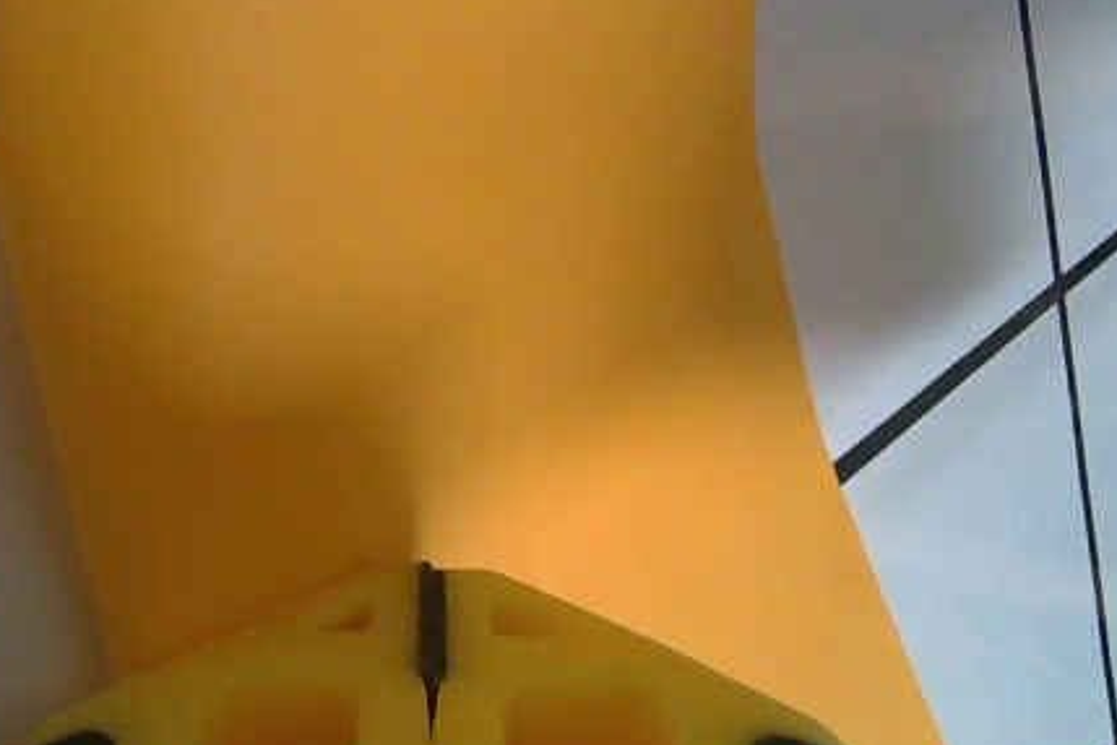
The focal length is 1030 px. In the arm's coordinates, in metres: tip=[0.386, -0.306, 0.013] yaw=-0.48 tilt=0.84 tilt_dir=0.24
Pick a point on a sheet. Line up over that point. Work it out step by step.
Sheet: at (344, 84)
Spot straight below the gripper: (405, 610)
Offset right in the image ≈ -0.009 m
Offset up in the image ≈ 0.048 m
Image right, in the arm's axes = (cos(yaw), sin(yaw)) = (cos(-0.48), sin(-0.48)) = (0.887, -0.462)
Image up, in the arm's axes = (-sin(yaw), cos(yaw)) = (0.462, 0.887)
Move = offset right × image right + offset up × image up = -0.009 × (0.887, -0.462) + 0.048 × (0.462, 0.887) = (0.014, 0.047) m
Goal = tip + move = (0.386, -0.306) + (0.014, 0.047) = (0.400, -0.259) m
Length of the move = √(0.014² + 0.047²) = 0.049 m
Lined up already (within 0.02 m)? 0.049 ≥ 0.02, so no
